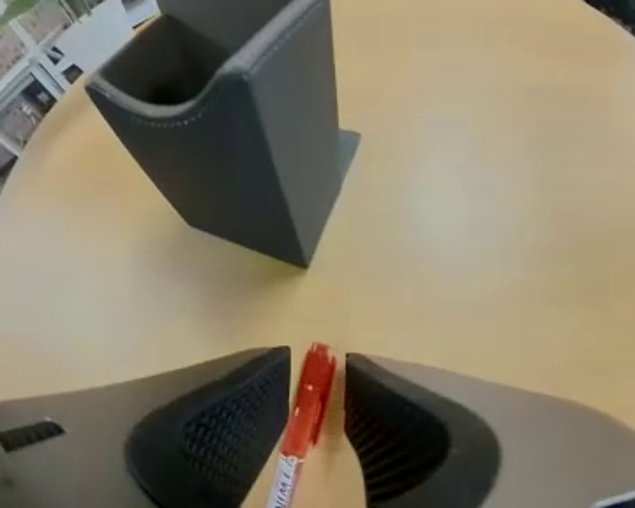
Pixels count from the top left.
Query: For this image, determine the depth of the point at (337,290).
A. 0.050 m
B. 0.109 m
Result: B. 0.109 m
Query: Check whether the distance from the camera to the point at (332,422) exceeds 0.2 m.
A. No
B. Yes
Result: A. No
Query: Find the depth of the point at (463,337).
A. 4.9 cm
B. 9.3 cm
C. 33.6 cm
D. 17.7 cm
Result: B. 9.3 cm
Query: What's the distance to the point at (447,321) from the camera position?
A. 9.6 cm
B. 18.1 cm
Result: A. 9.6 cm
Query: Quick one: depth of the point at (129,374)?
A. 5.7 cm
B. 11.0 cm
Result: B. 11.0 cm
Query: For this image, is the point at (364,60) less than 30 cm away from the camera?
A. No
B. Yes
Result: B. Yes
